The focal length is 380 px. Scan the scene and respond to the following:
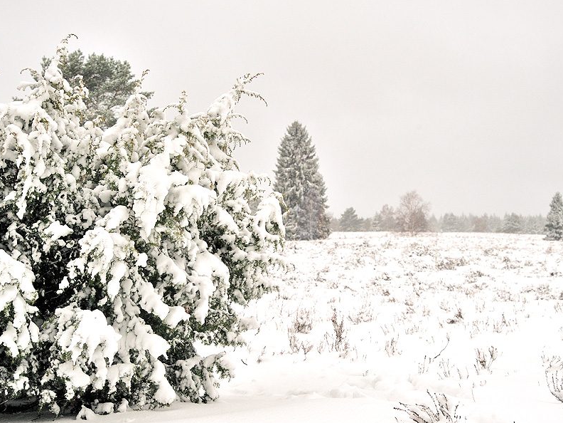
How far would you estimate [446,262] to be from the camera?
47.9 feet

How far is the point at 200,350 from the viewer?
22.0 feet

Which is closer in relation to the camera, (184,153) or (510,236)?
(184,153)

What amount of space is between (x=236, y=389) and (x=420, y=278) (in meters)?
9.16

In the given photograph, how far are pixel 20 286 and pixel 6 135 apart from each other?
50.4 inches

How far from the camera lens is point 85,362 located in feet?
9.33

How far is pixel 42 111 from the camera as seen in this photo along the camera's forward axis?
307cm

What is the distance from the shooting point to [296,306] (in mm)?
9457

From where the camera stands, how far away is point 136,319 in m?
3.17

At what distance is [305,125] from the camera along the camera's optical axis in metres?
34.2

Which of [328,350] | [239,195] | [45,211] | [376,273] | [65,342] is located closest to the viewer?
[65,342]

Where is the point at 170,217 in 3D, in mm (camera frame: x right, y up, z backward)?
(-928, -51, -3127)

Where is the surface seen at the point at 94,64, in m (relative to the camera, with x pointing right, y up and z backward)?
(-8.02, 6.28, -16.14)

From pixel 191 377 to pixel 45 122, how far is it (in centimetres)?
272

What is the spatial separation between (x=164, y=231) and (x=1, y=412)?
2.48 meters

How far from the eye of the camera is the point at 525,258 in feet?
48.8

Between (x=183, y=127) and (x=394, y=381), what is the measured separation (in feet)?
12.7

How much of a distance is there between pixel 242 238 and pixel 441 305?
665 cm

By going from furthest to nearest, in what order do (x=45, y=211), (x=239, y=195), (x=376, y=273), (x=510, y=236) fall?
(x=510, y=236) > (x=376, y=273) > (x=239, y=195) > (x=45, y=211)

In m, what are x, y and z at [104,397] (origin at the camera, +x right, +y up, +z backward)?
(-1.61, -1.69, -3.38)

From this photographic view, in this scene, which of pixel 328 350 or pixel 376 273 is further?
pixel 376 273

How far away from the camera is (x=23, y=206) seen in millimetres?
2892

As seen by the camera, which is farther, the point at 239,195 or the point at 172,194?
the point at 239,195
